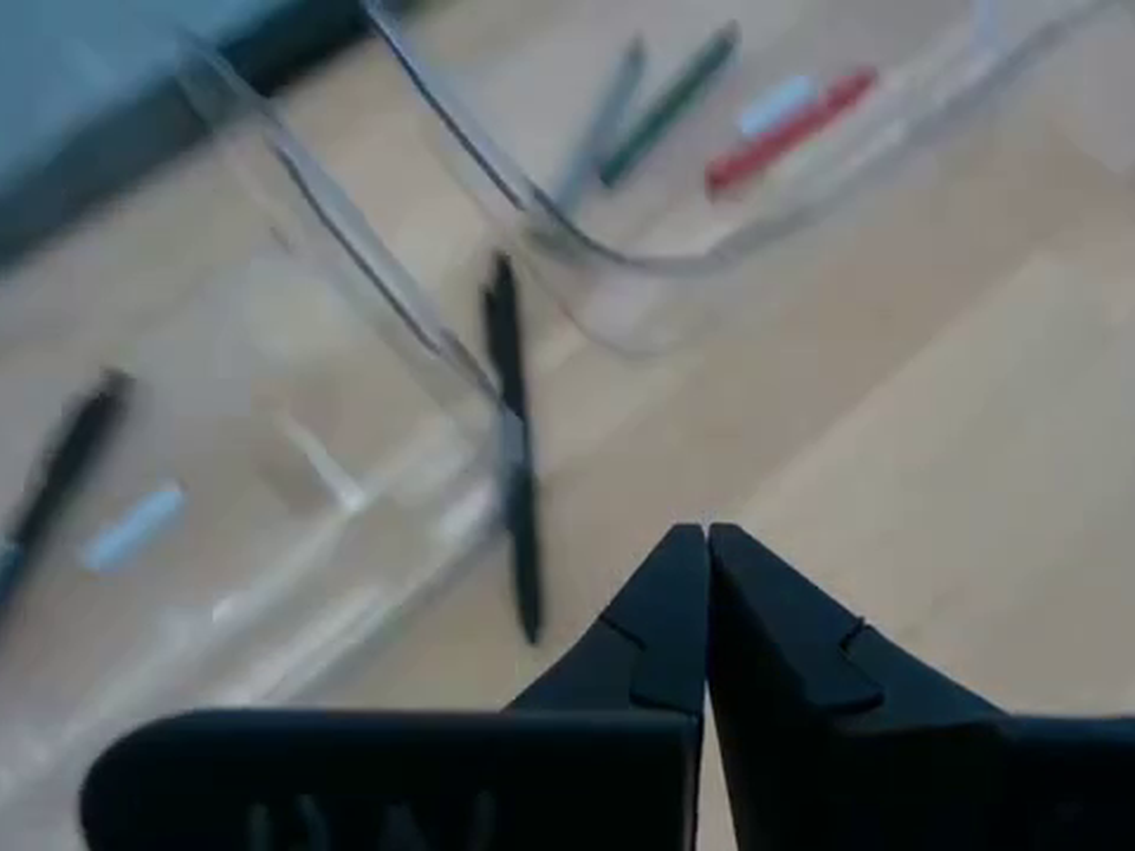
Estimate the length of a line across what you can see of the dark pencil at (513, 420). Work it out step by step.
True span ≈ 14.5 cm
Opposite edges: (495, 256), (538, 637)
Apparent span = √((538 - 495)² + (637 - 256)²) = 383 px
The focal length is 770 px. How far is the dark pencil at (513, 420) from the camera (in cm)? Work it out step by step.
Distance = focal length · true span / apparent span = 770 · 14.5 / 383 = 29.2 cm
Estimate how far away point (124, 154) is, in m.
0.29
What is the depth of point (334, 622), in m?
0.27
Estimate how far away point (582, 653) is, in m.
0.07
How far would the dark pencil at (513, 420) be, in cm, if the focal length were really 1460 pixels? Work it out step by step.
Distance = focal length · true span / apparent span = 1460 · 14.5 / 383 = 55.3 cm
